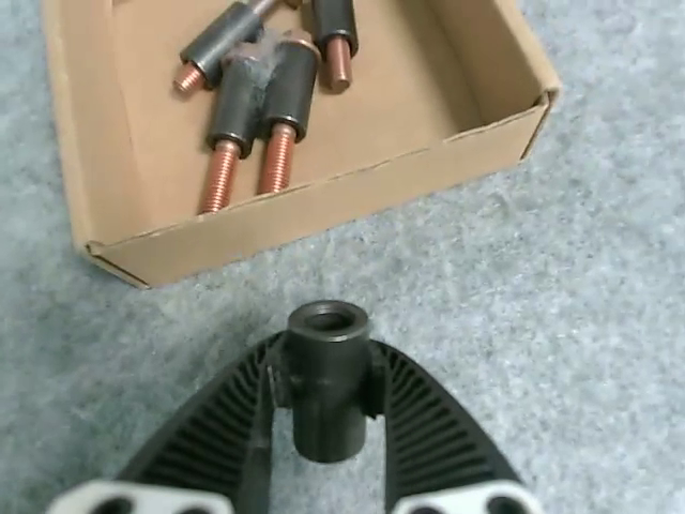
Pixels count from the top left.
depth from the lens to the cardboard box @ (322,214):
16.6 centimetres.
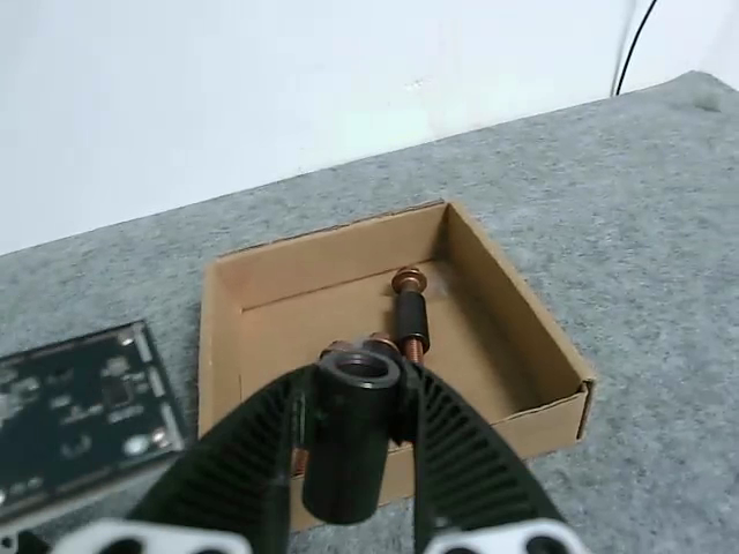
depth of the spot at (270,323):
30.5 centimetres.
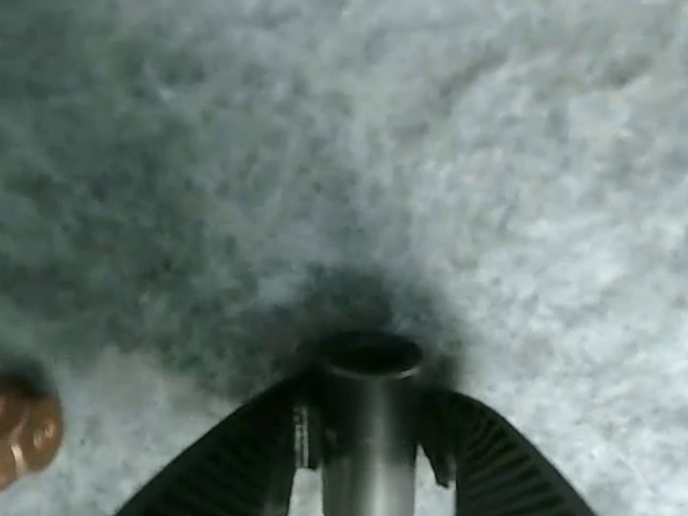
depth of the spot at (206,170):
9.7 centimetres.
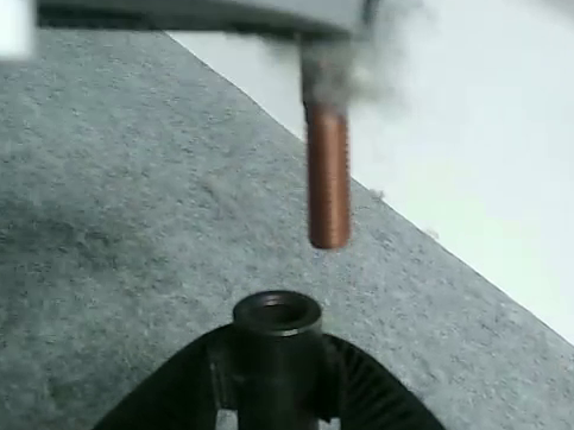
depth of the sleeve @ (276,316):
12.0 centimetres.
